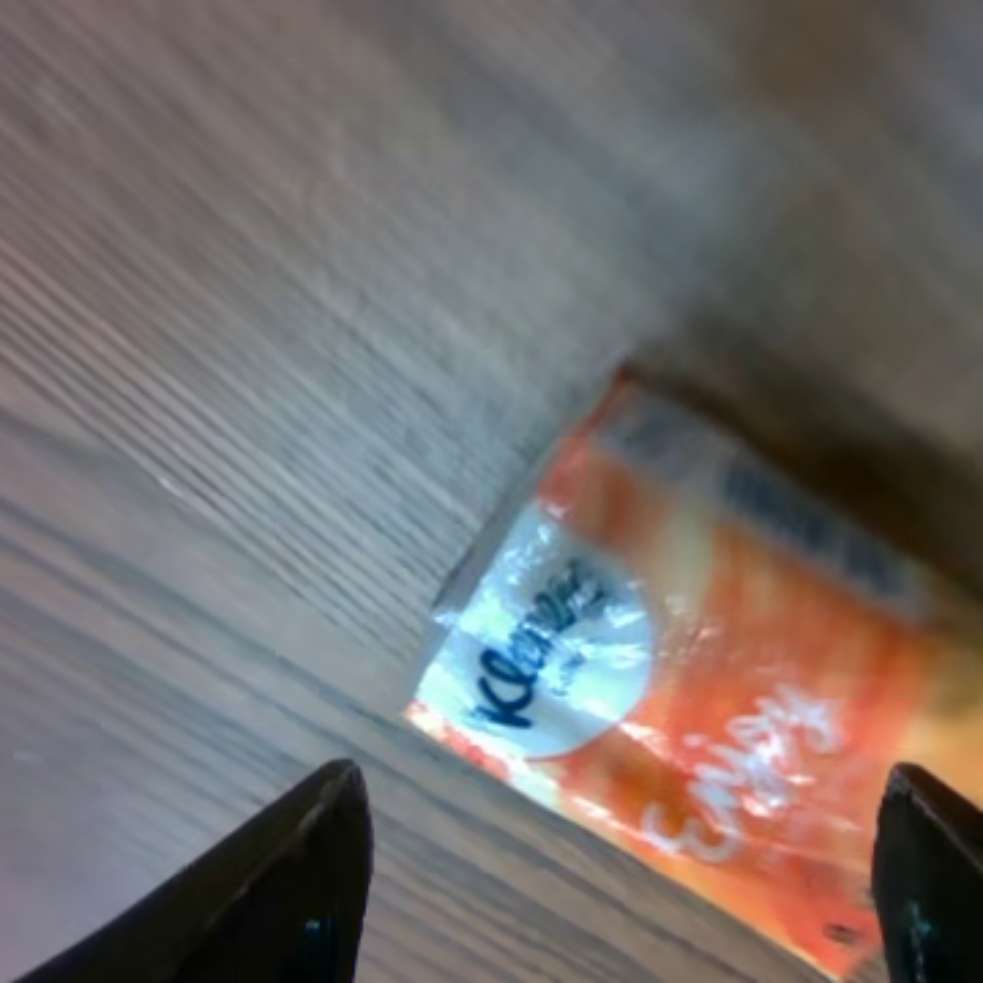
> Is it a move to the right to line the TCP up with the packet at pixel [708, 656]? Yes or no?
yes
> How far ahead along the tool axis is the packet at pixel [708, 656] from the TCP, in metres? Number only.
0.012
